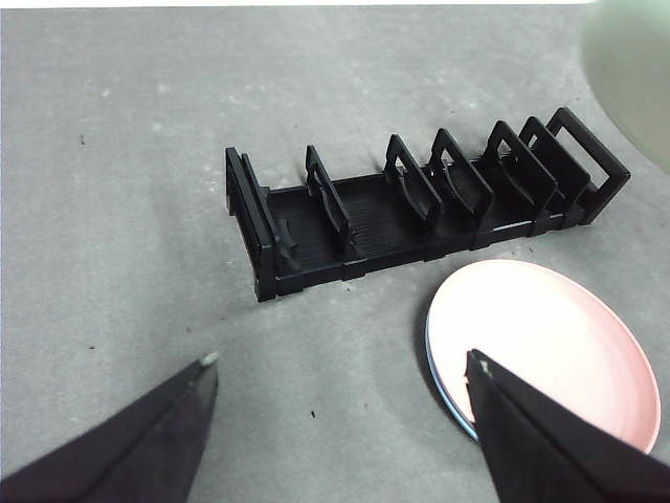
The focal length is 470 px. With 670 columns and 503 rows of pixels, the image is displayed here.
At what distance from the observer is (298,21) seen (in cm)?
73.2

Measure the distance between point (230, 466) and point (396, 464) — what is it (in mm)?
122

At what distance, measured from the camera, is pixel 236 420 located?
0.360 meters

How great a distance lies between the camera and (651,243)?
1.827 feet

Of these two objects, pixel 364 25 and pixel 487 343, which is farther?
pixel 364 25

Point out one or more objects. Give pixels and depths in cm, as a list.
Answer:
- grey table (125,211): 46.1 cm

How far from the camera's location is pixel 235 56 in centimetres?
64.9

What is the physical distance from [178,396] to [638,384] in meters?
0.435

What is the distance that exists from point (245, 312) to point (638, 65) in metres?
0.345

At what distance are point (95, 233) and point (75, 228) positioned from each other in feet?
0.059

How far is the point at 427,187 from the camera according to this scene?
1.447ft

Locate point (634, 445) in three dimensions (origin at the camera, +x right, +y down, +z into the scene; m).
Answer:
(0.231, 0.154, 0.377)

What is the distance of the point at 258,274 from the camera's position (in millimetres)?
398

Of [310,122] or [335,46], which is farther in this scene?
[335,46]

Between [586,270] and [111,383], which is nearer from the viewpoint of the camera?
[111,383]

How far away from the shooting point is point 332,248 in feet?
1.517

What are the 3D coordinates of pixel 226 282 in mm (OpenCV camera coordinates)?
(-106, 27, 431)

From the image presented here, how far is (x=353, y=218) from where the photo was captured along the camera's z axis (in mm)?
493
